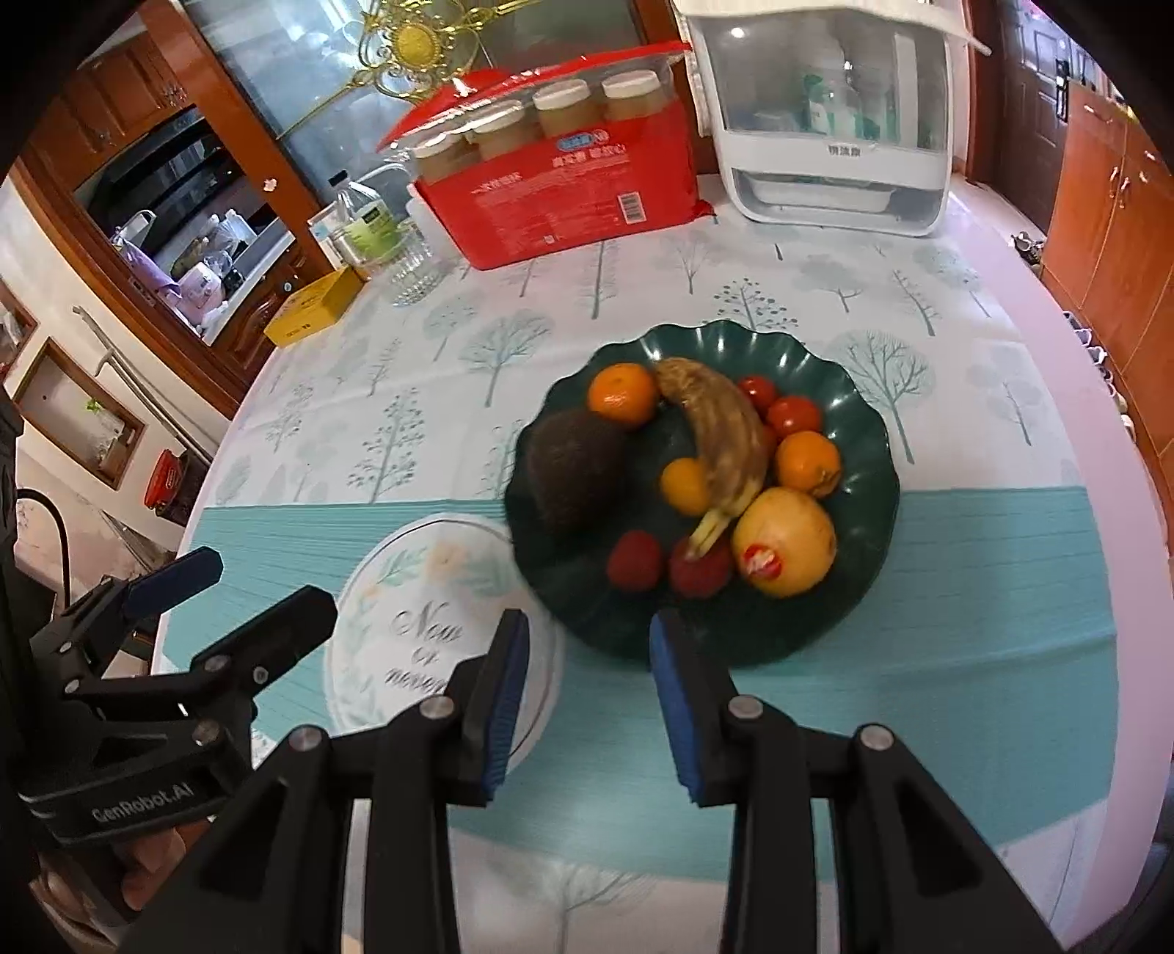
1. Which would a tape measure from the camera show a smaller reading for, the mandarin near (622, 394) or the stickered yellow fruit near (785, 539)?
the stickered yellow fruit
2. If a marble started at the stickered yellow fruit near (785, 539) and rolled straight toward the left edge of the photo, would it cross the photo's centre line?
yes
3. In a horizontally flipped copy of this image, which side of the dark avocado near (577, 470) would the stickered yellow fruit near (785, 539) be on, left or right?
left
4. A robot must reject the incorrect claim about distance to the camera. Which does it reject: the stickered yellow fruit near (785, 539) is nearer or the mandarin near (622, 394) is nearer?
the mandarin is nearer
